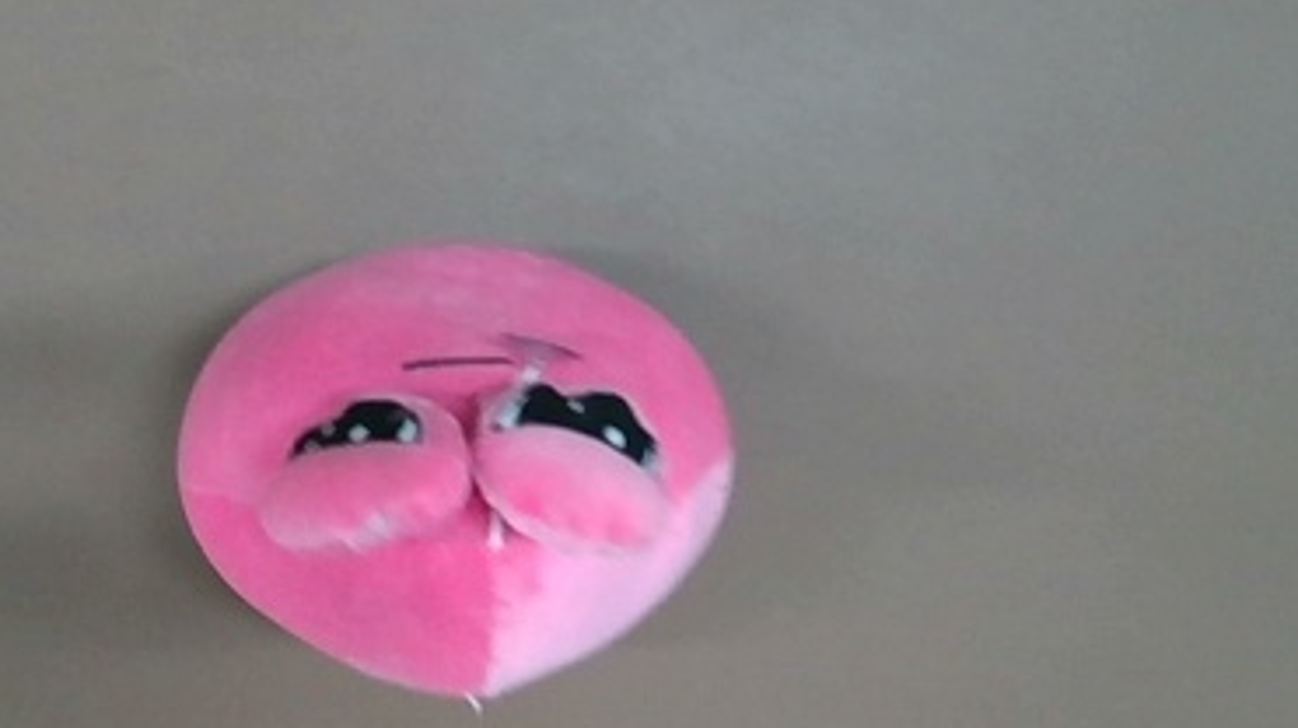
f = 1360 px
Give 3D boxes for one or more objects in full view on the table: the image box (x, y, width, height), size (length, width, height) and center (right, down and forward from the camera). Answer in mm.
pink plush toy: [178, 245, 553, 451], [174, 137, 192], [-64, 30, 444] mm

